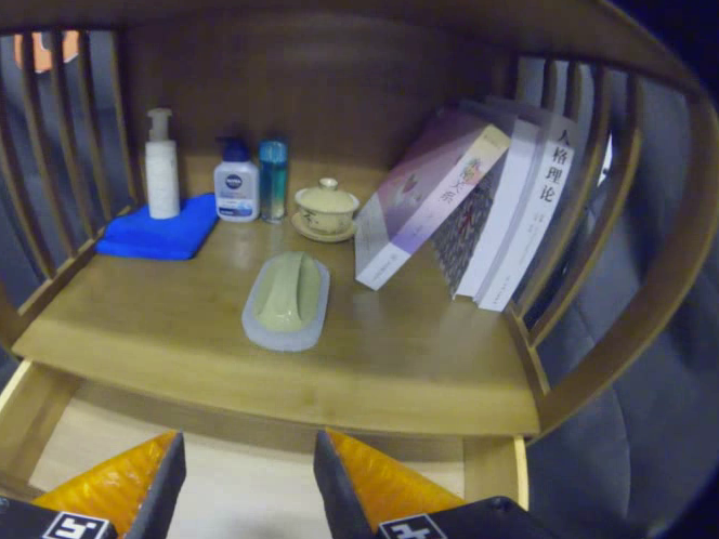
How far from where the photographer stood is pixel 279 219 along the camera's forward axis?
478mm

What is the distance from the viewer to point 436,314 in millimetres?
365

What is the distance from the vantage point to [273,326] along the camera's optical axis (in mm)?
273

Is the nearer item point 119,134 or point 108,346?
point 108,346

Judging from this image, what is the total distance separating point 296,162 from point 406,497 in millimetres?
448

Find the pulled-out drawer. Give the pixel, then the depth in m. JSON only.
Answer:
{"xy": [249, 496], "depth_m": 0.254}

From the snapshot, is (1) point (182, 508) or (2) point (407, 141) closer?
(1) point (182, 508)

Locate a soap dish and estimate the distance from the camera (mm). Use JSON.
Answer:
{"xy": [288, 299], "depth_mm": 276}

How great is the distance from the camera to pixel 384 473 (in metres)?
0.102

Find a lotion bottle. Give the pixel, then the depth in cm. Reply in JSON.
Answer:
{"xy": [236, 183], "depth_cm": 41.8}

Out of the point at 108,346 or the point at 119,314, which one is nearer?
the point at 108,346

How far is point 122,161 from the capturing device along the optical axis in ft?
1.261

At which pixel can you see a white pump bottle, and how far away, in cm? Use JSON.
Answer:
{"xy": [161, 163], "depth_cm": 38.2}

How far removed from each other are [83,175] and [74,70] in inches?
6.41

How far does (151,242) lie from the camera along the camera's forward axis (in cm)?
35.8

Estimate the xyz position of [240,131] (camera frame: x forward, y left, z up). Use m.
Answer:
(0.410, 0.142, 0.214)

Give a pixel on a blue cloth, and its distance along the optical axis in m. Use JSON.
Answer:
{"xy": [157, 229], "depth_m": 0.370}

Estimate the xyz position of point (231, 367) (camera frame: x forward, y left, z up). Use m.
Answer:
(0.257, 0.101, -0.091)

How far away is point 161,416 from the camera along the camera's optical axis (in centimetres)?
29.9

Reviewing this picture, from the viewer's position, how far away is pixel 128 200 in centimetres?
41.0

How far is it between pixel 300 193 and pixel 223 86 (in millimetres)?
195

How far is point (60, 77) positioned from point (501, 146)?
0.443 m

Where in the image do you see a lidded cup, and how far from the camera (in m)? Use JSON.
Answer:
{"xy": [325, 207], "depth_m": 0.413}
